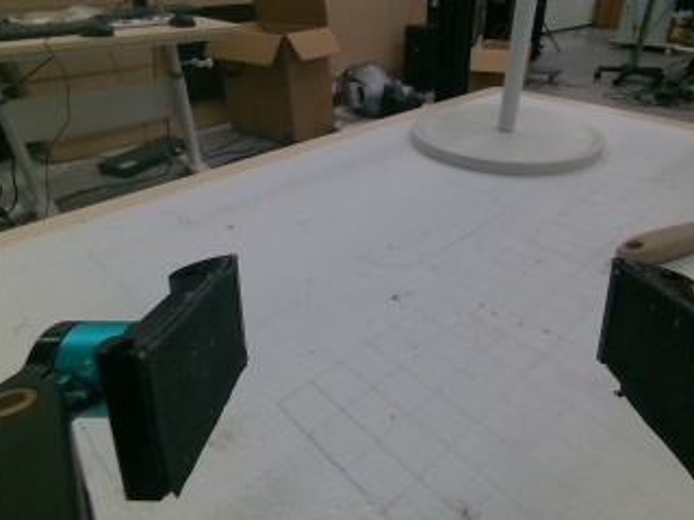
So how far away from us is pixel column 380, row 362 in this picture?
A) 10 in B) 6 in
A
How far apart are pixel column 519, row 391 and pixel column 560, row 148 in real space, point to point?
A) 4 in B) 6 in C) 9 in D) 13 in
D
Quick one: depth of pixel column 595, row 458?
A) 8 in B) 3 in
A
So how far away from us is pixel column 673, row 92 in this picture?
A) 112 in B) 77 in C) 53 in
A
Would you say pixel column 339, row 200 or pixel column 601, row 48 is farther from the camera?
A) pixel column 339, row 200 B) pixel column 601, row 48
B
